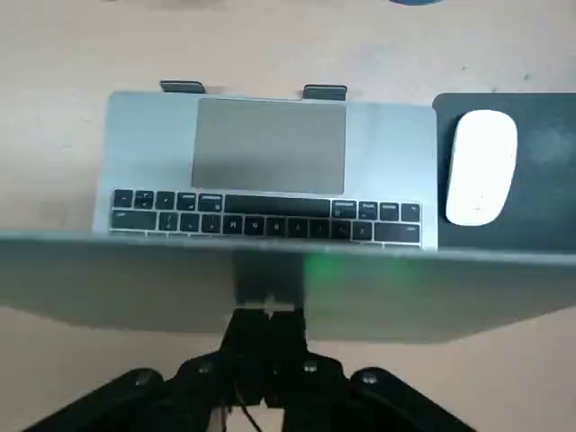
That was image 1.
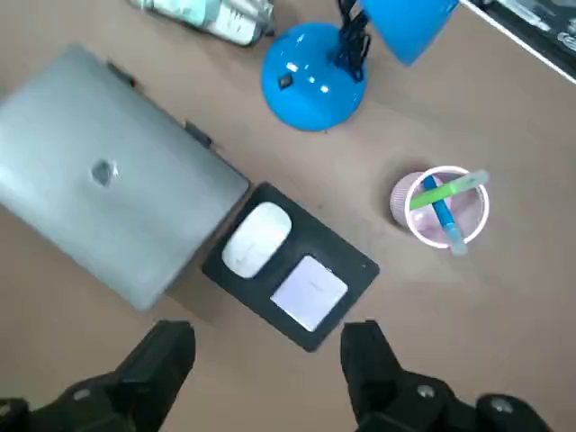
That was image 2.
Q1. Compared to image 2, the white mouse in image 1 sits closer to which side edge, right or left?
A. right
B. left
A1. A

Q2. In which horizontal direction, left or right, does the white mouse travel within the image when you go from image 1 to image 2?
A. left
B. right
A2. A

